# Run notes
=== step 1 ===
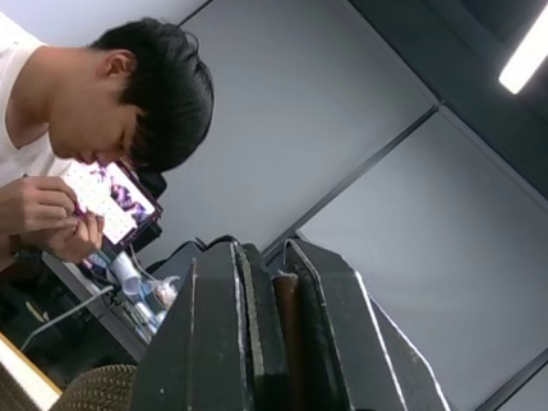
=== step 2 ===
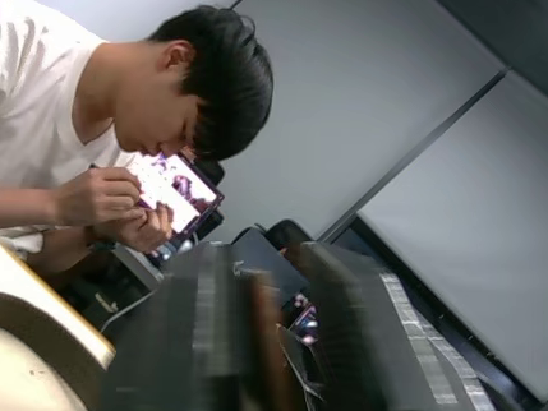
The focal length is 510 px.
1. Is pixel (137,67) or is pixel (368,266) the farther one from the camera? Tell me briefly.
Pixel (137,67) is the more distant one.
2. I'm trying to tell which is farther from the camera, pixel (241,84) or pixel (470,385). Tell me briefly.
It would be pixel (241,84).
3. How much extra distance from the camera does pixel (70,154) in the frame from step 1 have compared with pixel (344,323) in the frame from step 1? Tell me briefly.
75.7 cm behind.
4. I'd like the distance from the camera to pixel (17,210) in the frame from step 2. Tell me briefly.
Somewhere near 79.9 cm.
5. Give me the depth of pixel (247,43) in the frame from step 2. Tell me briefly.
Close to 78.1 cm.
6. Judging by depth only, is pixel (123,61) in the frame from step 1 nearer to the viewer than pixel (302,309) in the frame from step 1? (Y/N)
N.
